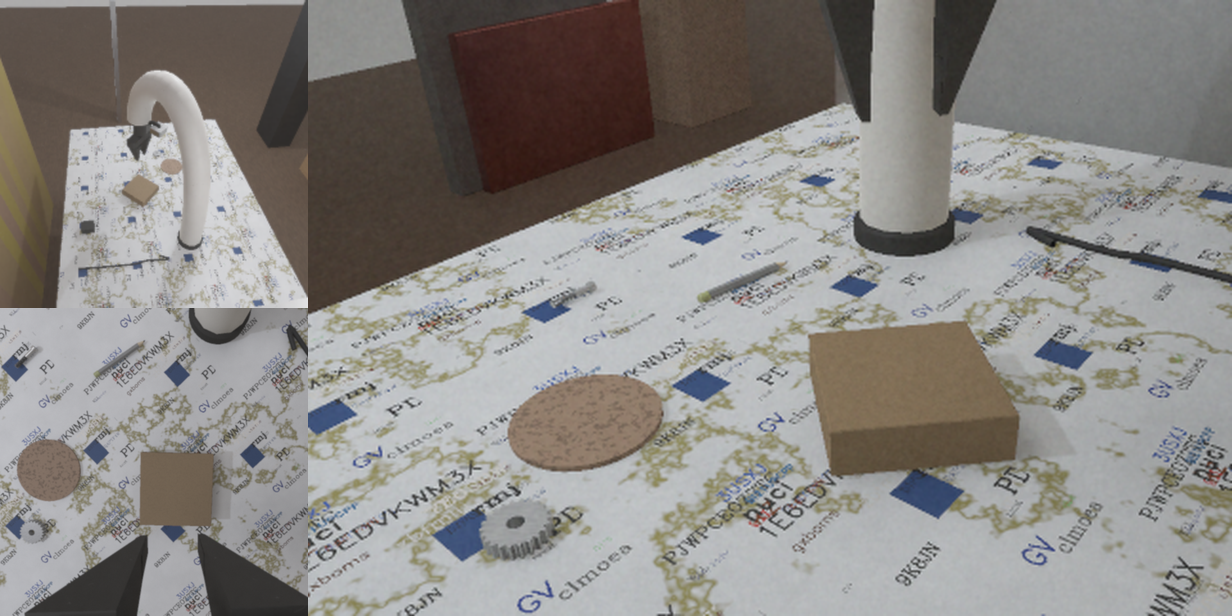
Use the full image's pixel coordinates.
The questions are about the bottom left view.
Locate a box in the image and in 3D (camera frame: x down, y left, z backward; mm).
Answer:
(176, 489), at (40, -33, -307)

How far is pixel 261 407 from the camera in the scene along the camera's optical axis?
32.1 centimetres

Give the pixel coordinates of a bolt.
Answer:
(26, 356)

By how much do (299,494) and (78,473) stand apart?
354 millimetres

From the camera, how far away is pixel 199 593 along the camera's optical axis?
1.143ft

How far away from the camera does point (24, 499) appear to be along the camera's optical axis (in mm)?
360

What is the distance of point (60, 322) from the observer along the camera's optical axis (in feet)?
1.106

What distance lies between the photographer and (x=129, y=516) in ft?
1.143

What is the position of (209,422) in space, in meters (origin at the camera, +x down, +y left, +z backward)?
(-0.062, -0.088, -0.329)

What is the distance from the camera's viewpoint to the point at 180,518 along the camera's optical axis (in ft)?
1.016

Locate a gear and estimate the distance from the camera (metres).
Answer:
(28, 532), 0.355 metres

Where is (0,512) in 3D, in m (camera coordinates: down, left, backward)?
(0.081, 0.242, -0.364)

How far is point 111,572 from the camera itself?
0.313ft

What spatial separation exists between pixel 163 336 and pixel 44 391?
0.665 feet

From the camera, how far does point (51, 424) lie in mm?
348

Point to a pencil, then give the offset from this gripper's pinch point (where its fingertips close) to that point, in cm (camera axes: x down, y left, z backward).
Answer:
(118, 359), offset (-21.1, 6.6, -17.6)

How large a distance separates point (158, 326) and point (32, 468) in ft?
0.957

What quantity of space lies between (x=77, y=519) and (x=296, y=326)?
1.496 feet

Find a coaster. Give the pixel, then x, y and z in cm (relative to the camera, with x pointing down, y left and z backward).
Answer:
(48, 470), at (1.3, 16.2, -34.9)
